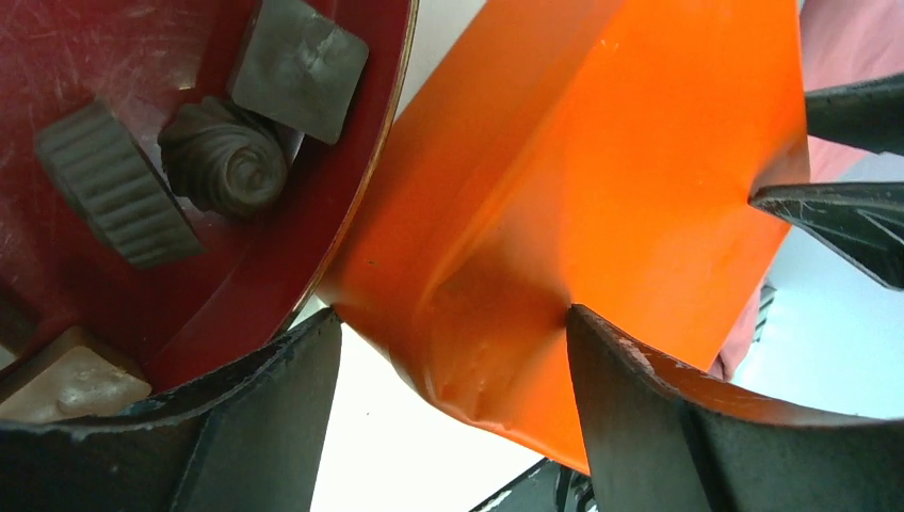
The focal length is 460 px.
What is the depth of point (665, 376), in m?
0.089
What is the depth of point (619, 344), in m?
0.107
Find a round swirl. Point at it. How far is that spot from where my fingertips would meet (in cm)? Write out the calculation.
Where the fingertips would meet: at (453, 315), depth ≈ 14.9 cm
Round swirl: at (221, 154), depth ≈ 10.5 cm
Ahead = object depth − fingertip depth = 10.5 − 14.9 = -4.4 cm
Right of the fingertips ≈ -5.2 cm
Down from the fingertips ≈ -4.2 cm
Total distance = √(ahead² + right² + down²) = √((-4.4)² + (-5.2)² + (-4.2)²) = 8.0 cm
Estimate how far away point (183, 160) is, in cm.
10.6
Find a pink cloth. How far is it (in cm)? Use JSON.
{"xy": [852, 29], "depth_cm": 28.4}
